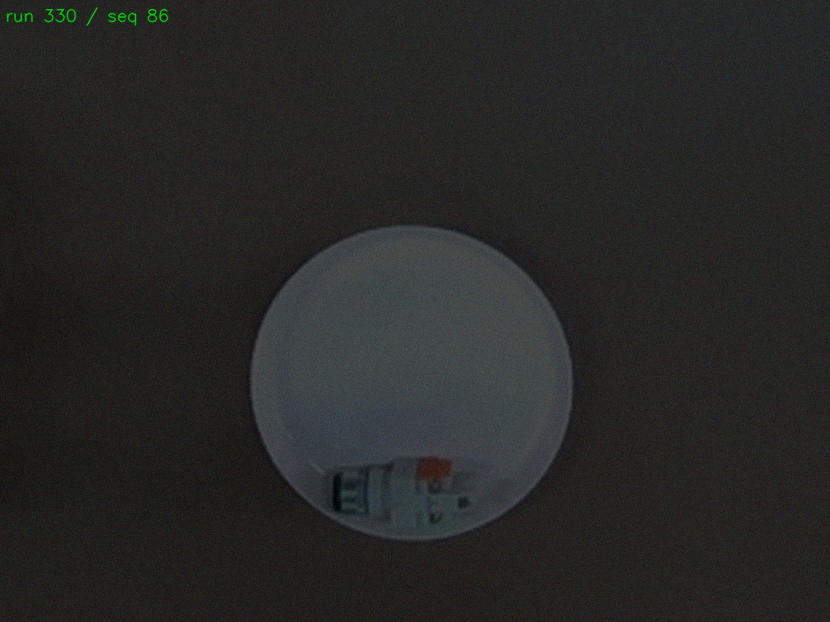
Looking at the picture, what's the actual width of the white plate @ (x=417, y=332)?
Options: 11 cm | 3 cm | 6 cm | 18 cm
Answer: 18 cm
